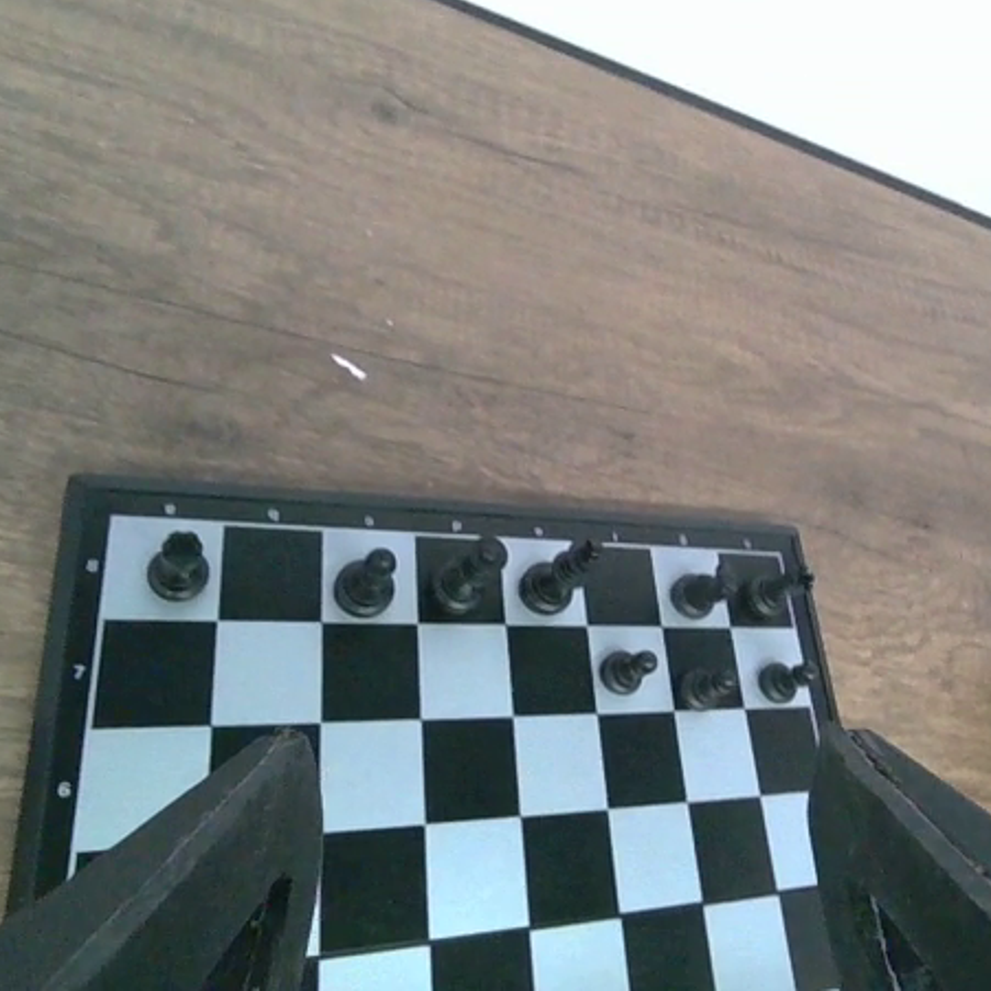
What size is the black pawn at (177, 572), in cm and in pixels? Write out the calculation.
Real size ≈ 2.1 cm
Edge pixels: (177, 532), (177, 600)
Size in the image = 600 - 532 = 68 px
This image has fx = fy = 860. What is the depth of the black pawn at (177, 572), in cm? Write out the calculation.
Depth = focal length · real size / size in the image = 860 · 2.1 / 68 = 26.6 cm
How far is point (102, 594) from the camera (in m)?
0.253
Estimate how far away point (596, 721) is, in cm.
30.0
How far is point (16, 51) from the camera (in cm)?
33.8
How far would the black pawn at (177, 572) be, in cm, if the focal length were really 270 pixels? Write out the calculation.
Depth = focal length · real size / size in the image = 270 · 2.1 / 68 = 8.3 cm
